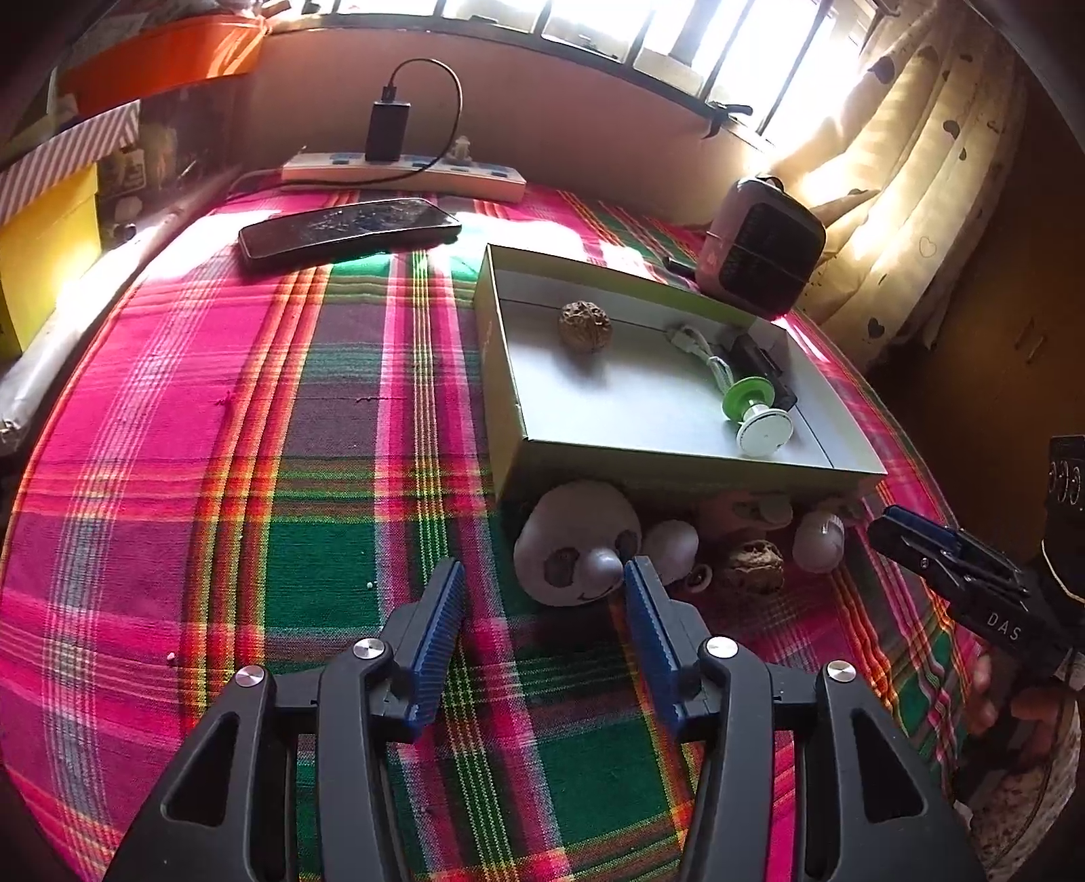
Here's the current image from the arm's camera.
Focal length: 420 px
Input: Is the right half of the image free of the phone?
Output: Yes
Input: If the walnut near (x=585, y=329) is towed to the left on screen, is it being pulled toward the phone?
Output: Yes
